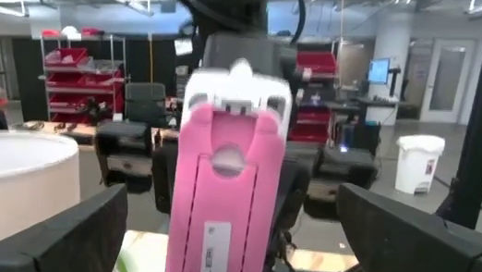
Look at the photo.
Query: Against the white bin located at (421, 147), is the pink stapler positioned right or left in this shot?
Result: left
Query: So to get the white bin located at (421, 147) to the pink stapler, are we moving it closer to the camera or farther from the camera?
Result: closer
